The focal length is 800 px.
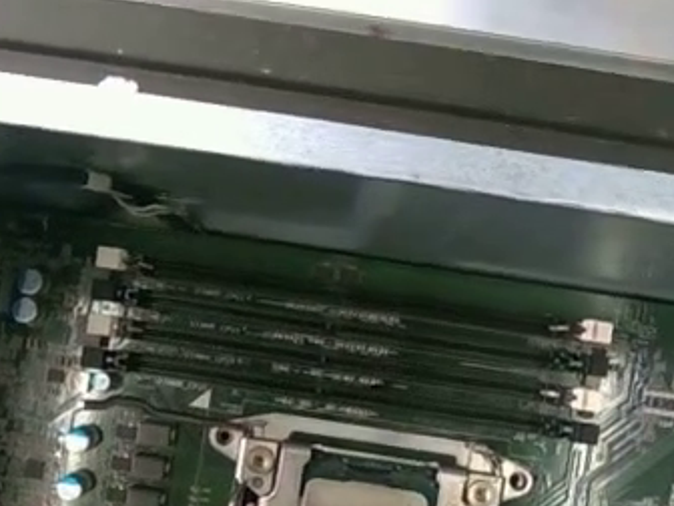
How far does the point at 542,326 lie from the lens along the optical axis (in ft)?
0.832

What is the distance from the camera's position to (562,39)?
29.5 cm

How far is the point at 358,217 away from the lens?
0.204 metres

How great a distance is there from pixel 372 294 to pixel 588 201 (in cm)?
14.8

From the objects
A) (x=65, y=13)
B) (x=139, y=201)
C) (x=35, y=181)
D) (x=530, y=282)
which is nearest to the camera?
(x=65, y=13)

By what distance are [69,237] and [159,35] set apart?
0.160m

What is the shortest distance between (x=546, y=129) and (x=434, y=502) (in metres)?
0.162

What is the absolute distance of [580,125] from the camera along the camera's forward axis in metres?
0.109

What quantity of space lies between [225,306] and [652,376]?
13.8cm

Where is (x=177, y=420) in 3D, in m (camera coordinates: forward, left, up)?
(0.247, 0.051, -0.053)

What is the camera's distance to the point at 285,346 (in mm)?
250

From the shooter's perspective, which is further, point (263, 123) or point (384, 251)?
point (384, 251)

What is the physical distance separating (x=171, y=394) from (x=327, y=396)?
0.163 feet

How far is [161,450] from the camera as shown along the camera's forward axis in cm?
24.5

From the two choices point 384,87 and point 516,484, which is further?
point 516,484

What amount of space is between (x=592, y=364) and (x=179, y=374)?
0.413ft

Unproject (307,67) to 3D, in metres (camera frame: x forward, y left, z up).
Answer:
(0.108, 0.004, 0.024)

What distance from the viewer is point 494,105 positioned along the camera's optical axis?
109 millimetres

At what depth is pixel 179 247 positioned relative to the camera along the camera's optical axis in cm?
25.3

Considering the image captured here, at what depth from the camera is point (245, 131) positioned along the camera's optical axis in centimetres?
10.8

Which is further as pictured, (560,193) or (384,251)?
(384,251)

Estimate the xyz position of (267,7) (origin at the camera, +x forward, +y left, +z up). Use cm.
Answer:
(29.1, 2.5, 8.7)

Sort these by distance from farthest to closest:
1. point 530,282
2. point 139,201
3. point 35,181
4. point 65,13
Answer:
point 530,282 → point 139,201 → point 35,181 → point 65,13
